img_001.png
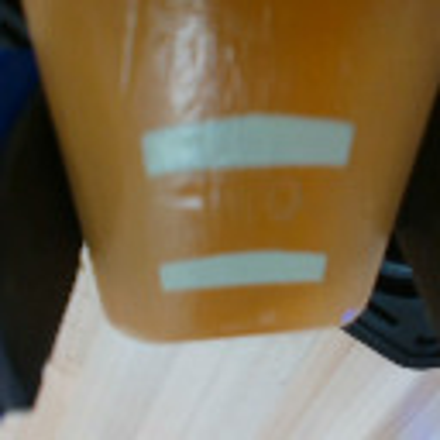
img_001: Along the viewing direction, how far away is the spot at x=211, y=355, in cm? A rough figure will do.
38 cm

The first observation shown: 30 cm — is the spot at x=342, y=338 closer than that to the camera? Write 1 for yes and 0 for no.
0

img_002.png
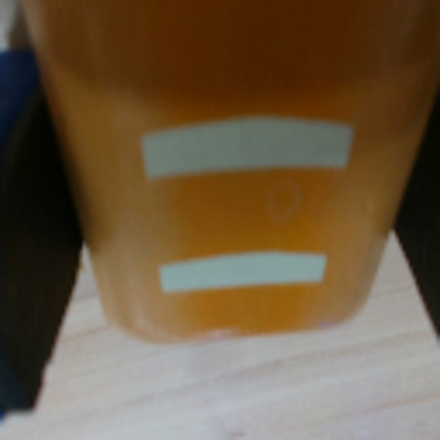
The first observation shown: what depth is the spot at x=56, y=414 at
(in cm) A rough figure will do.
41 cm

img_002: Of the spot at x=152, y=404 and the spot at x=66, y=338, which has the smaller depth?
The spot at x=66, y=338

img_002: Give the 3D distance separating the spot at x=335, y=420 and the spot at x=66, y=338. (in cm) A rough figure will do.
9 cm

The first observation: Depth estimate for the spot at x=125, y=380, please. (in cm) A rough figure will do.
39 cm

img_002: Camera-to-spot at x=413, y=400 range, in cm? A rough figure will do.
15 cm

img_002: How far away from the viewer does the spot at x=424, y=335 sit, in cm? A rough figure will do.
12 cm

